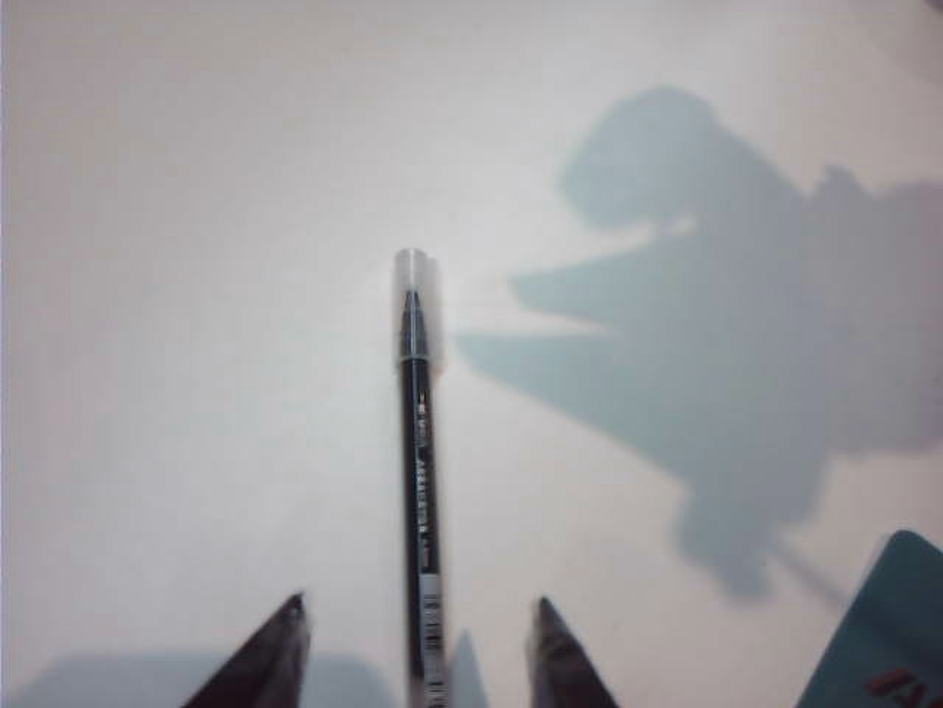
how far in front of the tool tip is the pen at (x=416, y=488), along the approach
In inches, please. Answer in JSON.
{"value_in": 2}
